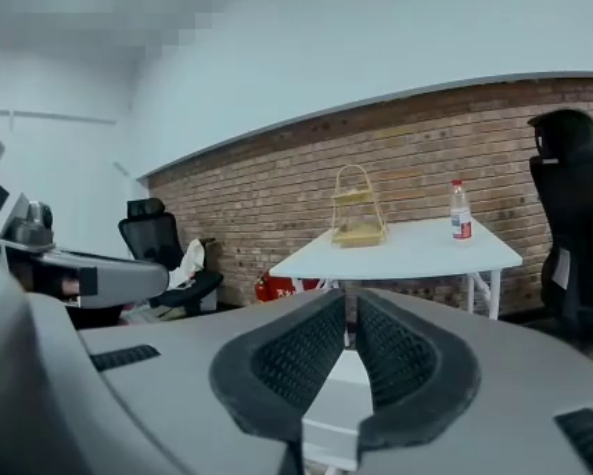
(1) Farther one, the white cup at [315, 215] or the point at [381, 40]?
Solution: The camera can't see the white cup from here.
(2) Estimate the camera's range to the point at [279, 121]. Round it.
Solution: 111cm
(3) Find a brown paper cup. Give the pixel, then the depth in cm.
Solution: There isn't a brown paper cup in this view.
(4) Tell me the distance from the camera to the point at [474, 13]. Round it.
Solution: 40cm
